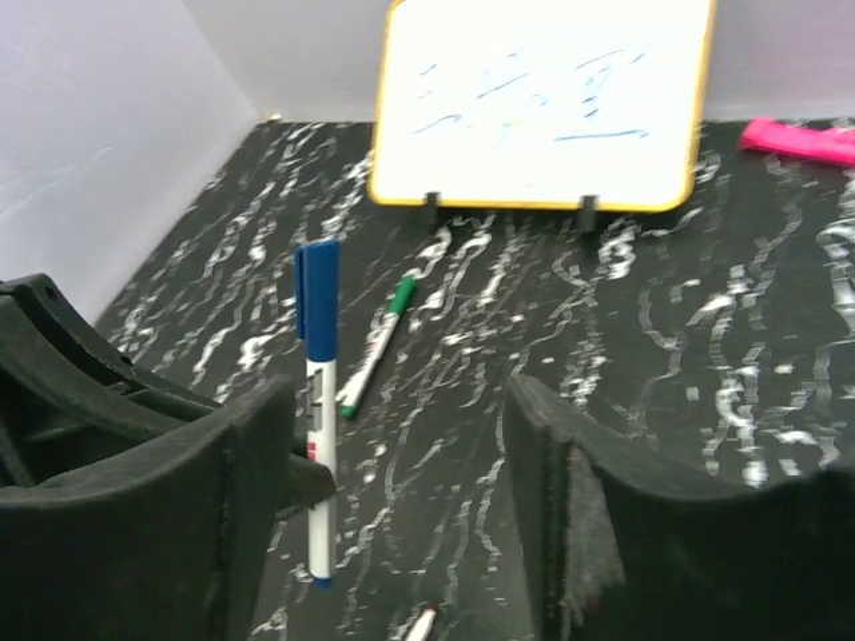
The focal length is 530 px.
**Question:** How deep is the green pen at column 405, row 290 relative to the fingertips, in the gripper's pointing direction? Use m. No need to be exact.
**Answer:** Roughly 0.25 meters.

